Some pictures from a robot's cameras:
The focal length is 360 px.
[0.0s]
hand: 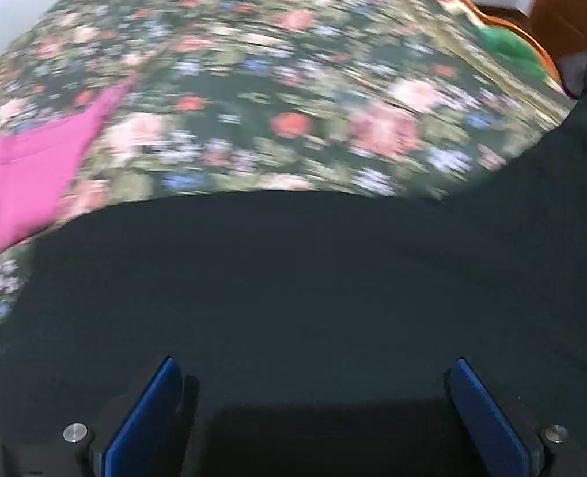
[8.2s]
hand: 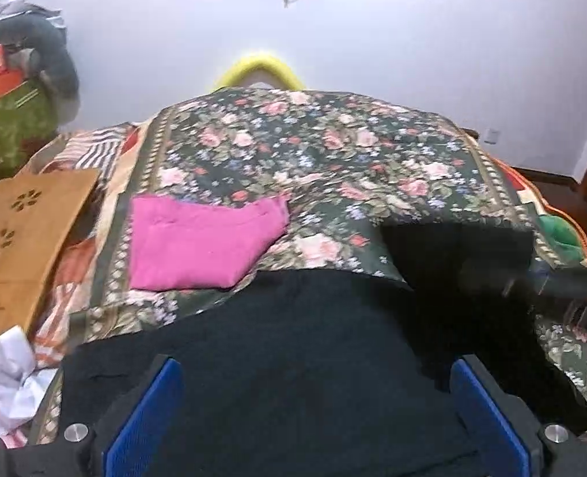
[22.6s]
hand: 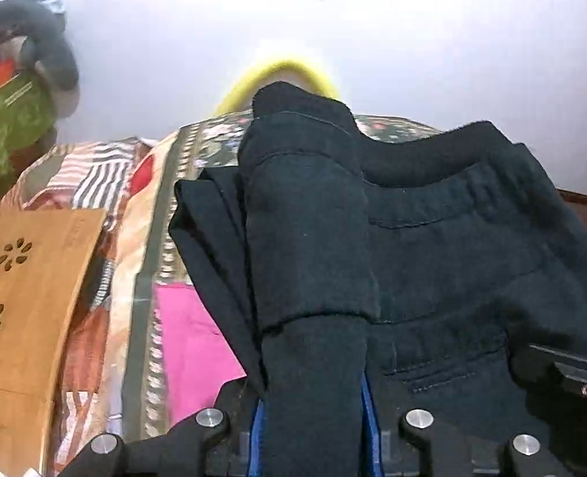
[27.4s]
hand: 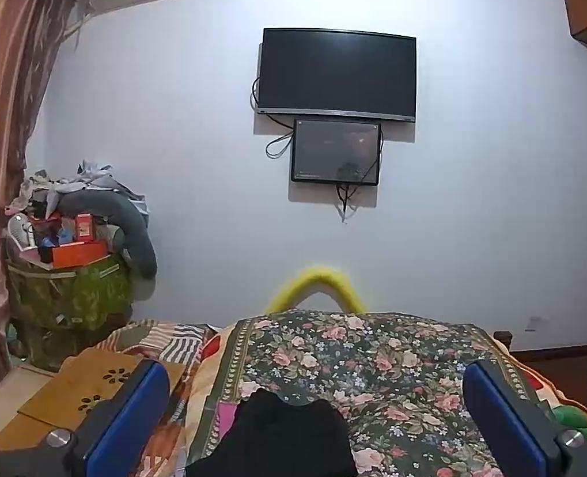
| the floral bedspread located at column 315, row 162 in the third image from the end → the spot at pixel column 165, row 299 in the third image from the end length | 0.42 meters |
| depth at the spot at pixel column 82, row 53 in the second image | 1.23 meters |
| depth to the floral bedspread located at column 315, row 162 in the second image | 0.71 meters |
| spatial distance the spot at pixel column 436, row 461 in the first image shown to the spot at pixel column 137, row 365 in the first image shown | 0.12 meters |
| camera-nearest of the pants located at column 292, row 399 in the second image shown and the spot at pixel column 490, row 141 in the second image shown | The pants located at column 292, row 399 in the second image shown |
